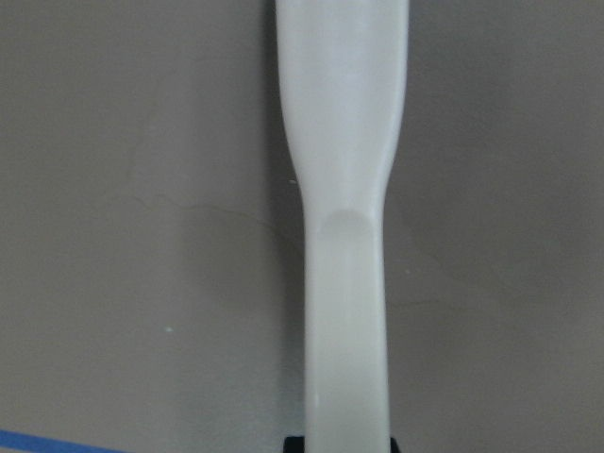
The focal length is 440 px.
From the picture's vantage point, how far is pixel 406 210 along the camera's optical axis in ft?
0.684

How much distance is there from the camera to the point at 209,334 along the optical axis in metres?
0.223

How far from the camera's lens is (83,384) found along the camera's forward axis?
231 mm

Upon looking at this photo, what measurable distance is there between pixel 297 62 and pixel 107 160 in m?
0.121

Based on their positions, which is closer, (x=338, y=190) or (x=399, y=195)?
(x=338, y=190)

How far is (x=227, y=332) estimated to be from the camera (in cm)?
22.3

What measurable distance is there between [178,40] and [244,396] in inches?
7.05

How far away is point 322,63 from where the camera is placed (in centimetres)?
13.5

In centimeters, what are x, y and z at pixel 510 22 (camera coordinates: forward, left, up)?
(19.2, -9.1, 9.0)

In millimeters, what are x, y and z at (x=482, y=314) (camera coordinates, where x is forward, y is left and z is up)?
(215, -89, -44)

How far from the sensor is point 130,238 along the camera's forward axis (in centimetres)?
21.7

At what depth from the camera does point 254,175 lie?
0.210m

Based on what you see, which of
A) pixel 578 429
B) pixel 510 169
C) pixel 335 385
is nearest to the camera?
pixel 335 385

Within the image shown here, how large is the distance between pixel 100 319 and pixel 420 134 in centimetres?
18.4

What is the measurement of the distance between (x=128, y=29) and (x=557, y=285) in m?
0.237

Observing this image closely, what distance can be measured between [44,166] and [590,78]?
0.259 m

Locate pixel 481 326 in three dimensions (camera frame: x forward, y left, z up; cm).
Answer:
(21.6, -8.9, -5.0)

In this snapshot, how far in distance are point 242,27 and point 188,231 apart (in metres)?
0.099

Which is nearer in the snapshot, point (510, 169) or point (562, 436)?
point (510, 169)

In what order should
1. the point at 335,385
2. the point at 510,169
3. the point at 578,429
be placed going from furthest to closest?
the point at 578,429, the point at 510,169, the point at 335,385

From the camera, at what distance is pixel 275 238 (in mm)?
214

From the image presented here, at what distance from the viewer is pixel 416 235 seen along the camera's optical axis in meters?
0.210
